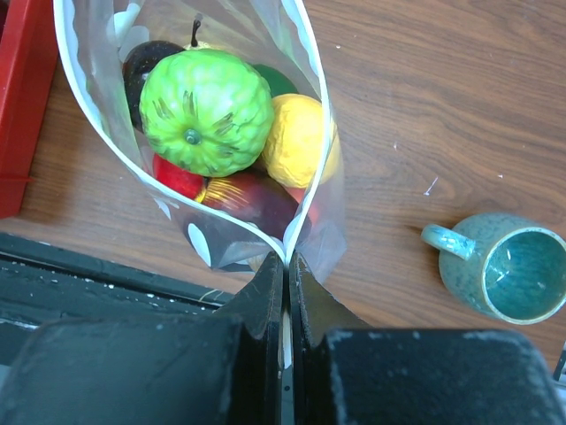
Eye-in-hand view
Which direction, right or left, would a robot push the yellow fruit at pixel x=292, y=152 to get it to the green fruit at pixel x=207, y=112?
left
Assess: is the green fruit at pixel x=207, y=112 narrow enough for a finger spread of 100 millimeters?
Yes.
